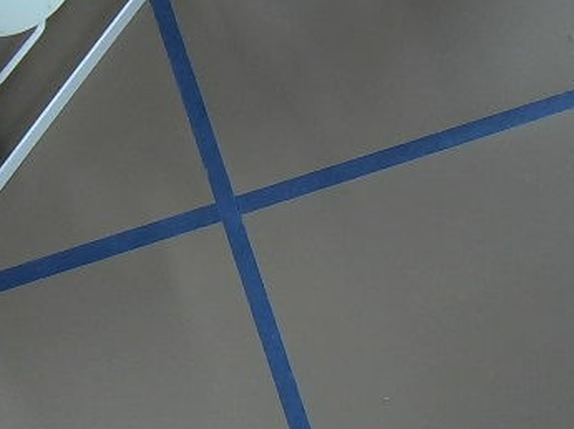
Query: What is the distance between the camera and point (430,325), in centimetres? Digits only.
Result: 39.2
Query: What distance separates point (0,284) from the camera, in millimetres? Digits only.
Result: 389
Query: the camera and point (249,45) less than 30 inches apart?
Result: yes
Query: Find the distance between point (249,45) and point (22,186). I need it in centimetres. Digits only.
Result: 13.5
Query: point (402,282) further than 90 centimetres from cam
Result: no
